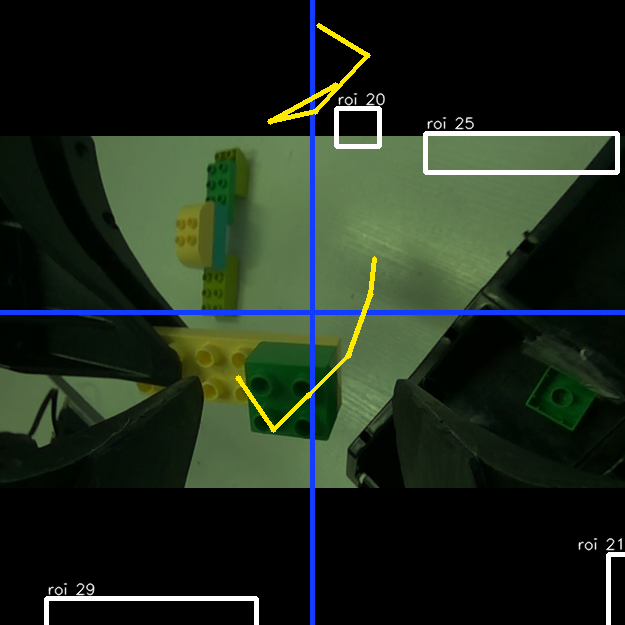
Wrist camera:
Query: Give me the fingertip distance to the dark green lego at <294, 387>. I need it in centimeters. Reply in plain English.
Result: The gap between the jaw tips and the dark green lego at <294, 387> is about 0.8 centimeters.
